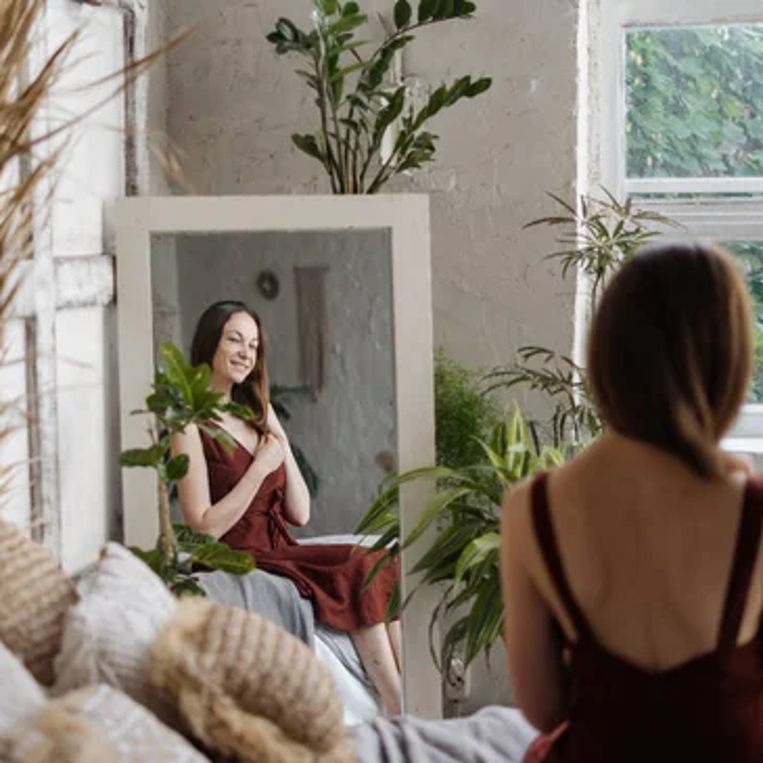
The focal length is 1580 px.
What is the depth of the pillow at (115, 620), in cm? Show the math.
Endpoints: (108, 543), (169, 719)
Real size ≈ 25.5 cm
Size in the image = √((169 − 108)² + (719 − 543)²) = 186 px
Depth = focal length × real size / size in the image = 1580 × 25.5 / 186 = 216.6 cm
